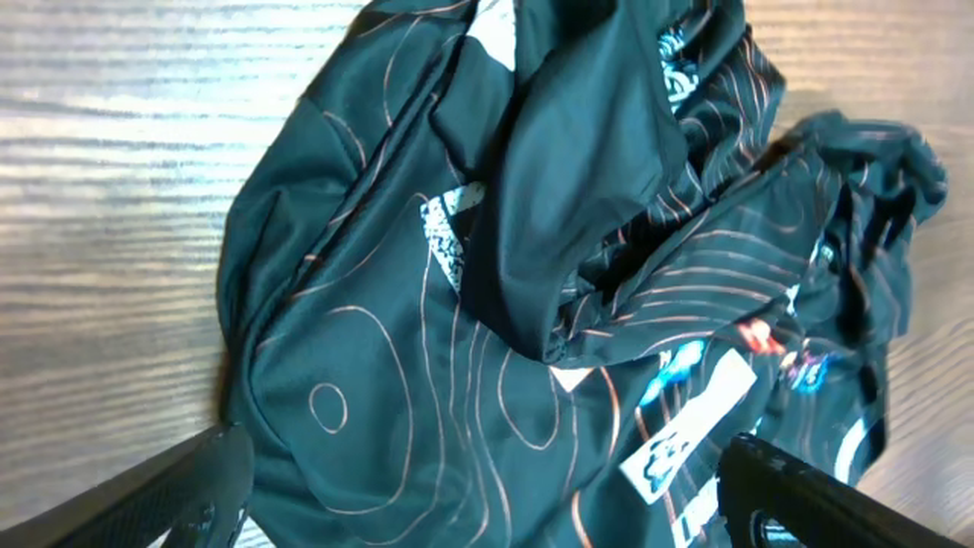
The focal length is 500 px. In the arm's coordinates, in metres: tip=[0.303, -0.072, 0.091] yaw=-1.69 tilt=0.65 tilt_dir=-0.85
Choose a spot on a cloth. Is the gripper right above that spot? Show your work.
Cloth: pixel (533, 233)
Spot straight below the gripper: (380, 377)
Offset right in the picture: about 0.053 m
Offset up in the picture: about 0.050 m
Picture right, in the arm's axes = (cos(yaw), sin(yaw)) = (cos(-1.69), sin(-1.69)) = (-0.119, -0.993)
Picture up, in the arm's axes = (-sin(yaw), cos(yaw)) = (0.993, -0.119)
Move = offset right * picture right + offset up * picture up = 0.053 * (-0.119, -0.993) + 0.050 * (0.993, -0.119) = (0.043, -0.059) m
Target = tip + move = (0.303, -0.072) + (0.043, -0.059) = (0.346, -0.131) m
Distance to move = sqrt(0.043^2 + (-0.059)^2) = 0.073 m
Lined up (within 0.02 m)? 0.073 >= 0.02, so no
